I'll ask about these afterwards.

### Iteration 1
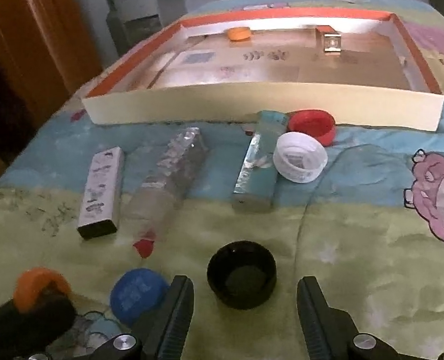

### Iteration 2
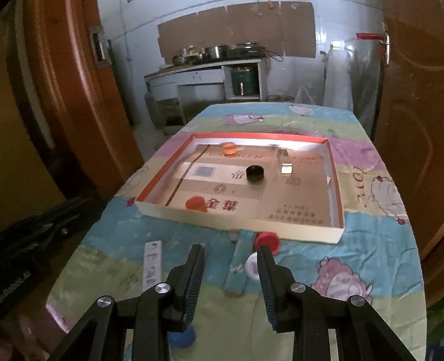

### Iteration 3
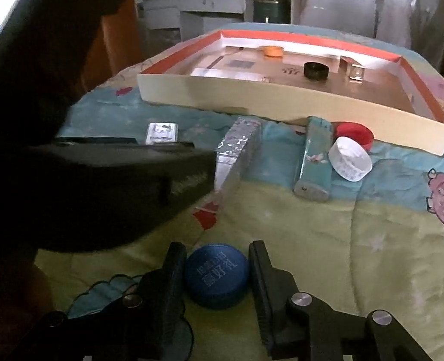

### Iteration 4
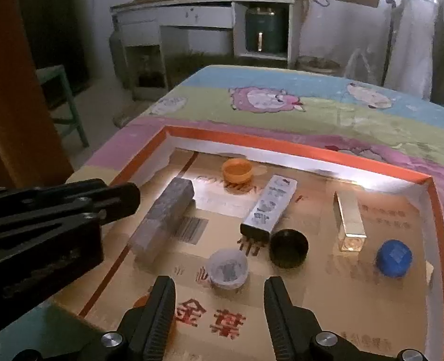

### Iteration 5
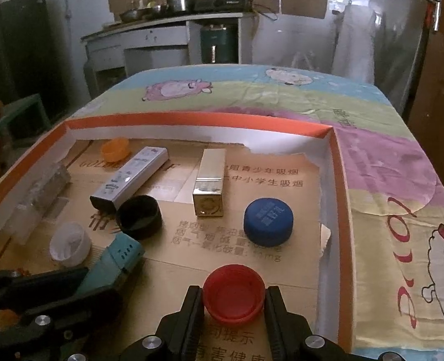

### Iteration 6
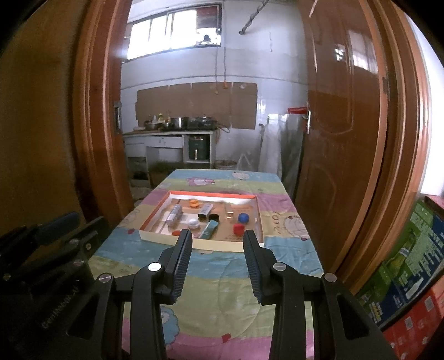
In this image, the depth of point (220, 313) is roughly 231 millimeters.
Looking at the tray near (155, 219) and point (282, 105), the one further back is point (282, 105).
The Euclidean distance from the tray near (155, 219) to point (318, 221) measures 846 millimeters.
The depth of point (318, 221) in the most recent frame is 846 millimeters.
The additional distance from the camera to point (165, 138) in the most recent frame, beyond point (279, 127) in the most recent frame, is 372 millimeters.
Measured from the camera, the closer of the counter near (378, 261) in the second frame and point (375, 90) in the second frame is the counter near (378, 261) in the second frame.
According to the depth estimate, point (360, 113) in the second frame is 1274 millimeters from the camera.
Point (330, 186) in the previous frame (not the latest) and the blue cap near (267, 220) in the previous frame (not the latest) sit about 60 millimeters from each other.
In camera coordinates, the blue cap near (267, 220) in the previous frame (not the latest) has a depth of 143 millimeters.
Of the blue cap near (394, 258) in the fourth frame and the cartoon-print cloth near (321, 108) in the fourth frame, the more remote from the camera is the cartoon-print cloth.
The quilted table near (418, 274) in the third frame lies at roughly 106 millimeters from the camera.
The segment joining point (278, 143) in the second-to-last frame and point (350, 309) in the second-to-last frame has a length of 158 millimeters.
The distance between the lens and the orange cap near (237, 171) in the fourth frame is 289 millimeters.
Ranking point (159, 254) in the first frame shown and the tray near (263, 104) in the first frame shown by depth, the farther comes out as the tray near (263, 104) in the first frame shown.
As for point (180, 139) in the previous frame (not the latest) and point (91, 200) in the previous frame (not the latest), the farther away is point (180, 139) in the previous frame (not the latest).
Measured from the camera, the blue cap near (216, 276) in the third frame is 106 millimeters away.
